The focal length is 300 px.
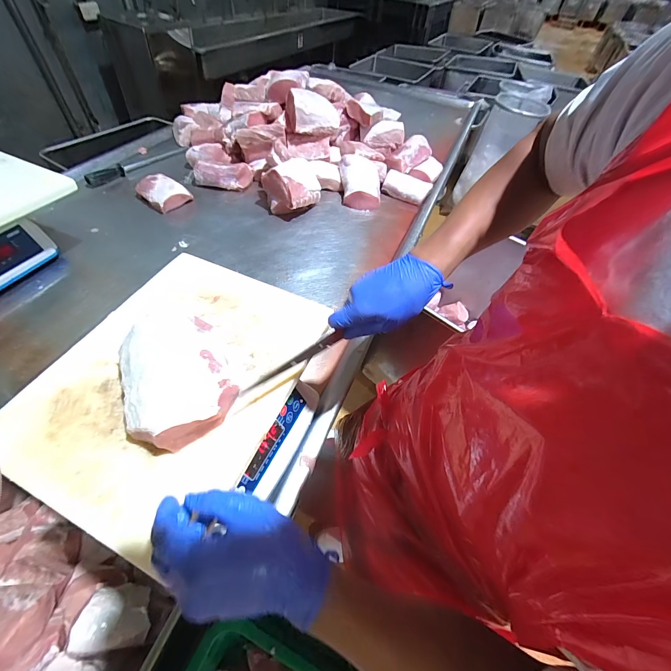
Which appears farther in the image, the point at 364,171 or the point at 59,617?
the point at 364,171

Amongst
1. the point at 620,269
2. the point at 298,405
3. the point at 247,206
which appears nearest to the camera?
the point at 620,269

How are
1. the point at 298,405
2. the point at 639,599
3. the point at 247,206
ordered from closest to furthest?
1. the point at 639,599
2. the point at 298,405
3. the point at 247,206

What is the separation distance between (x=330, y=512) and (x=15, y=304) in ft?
3.968

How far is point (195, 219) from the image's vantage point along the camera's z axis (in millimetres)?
920

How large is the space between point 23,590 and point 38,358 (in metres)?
0.485

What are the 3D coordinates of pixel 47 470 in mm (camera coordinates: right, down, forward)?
(-318, 148, 325)

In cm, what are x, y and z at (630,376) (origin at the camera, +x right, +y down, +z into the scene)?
(13.3, 1.8, 14.3)

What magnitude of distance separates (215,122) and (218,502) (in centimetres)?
140.5

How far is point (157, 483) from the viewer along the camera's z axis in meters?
0.330

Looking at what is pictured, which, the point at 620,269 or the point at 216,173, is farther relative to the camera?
the point at 216,173

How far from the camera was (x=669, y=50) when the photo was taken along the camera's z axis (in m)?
0.189

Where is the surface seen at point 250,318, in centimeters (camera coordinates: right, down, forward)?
(-13.5, -2.7, 46.7)

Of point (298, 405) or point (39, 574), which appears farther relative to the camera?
point (39, 574)

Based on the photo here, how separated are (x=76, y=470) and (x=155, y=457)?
0.263ft

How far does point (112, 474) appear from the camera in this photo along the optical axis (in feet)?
1.083

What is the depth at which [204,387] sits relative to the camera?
13.87 inches

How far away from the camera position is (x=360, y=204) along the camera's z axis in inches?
39.98

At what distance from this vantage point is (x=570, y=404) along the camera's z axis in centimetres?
16.0

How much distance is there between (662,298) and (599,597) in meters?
0.131

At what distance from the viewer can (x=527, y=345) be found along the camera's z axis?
0.202m

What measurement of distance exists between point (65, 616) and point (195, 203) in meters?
1.117

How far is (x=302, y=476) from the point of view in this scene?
49.0 cm
